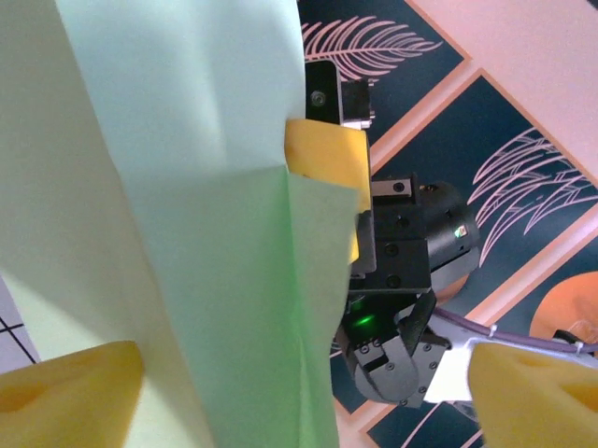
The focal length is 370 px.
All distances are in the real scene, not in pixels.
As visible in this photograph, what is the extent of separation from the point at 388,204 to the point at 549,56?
603 mm

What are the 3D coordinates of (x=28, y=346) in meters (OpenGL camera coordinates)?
(-0.296, -0.133, -0.402)

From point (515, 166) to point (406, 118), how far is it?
0.635 feet

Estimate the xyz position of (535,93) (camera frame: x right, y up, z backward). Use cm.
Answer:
(39.0, 21.7, -59.8)

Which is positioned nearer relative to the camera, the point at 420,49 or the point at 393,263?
the point at 393,263

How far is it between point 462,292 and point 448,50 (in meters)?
0.410

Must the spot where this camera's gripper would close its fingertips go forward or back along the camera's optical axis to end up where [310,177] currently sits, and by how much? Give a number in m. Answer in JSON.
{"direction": "forward", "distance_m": 0.025}

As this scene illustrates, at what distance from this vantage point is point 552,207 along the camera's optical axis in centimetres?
59.2

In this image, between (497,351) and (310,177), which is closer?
(497,351)

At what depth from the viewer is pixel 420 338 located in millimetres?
267

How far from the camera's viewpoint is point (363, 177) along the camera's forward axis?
0.428ft

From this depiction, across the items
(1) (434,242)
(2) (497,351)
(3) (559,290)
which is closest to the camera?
(2) (497,351)

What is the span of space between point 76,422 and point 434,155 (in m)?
0.639

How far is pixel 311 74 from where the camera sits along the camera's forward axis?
0.674 ft

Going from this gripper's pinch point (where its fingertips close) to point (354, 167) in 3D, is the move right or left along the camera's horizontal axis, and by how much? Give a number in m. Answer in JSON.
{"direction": "right", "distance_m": 0.019}

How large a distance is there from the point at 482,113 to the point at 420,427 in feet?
1.863

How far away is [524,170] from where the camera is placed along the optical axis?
0.599 meters

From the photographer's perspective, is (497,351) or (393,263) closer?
(497,351)

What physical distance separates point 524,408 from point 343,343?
221 millimetres

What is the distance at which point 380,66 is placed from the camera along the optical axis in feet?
2.104

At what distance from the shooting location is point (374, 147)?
0.642 meters

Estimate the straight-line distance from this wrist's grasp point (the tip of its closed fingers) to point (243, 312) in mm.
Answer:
20

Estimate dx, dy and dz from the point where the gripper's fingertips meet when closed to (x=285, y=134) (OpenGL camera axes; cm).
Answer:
(-0.5, 6.4, -2.6)

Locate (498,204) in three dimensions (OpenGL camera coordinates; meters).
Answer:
(0.332, 0.035, -0.605)

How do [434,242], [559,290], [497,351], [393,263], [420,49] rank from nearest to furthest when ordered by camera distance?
[497,351], [393,263], [434,242], [559,290], [420,49]

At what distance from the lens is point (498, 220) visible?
0.605 metres

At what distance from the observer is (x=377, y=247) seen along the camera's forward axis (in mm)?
181
